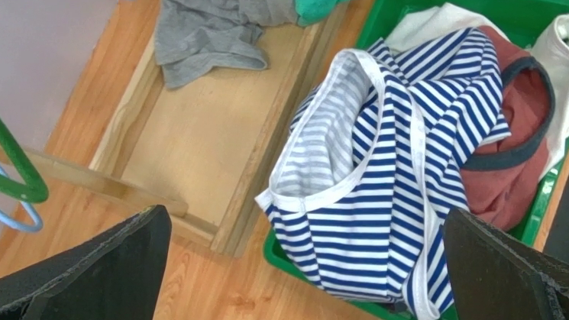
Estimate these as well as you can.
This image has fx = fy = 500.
Q: Checking: how far is the point at (81, 232) from my camera right now in inches?
A: 28.2 inches
Q: Judging from the image, how far is the point at (165, 297) from the point at (269, 63) in inches?
A: 13.2 inches
Q: between the point at (399, 120) and the point at (154, 105) which is further from camera
A: the point at (154, 105)
Q: What distance separates the point at (556, 173) from the camera in inches?
A: 17.7 inches
Q: Roughly how far is the point at (154, 105) from the point at (556, 173) in the actual scene in inches?
A: 20.7 inches
Q: please estimate depth for the point at (165, 297)
Use inches.
A: 25.1 inches
Q: What distance separates the point at (143, 108) from the camera in inches?
A: 27.9 inches
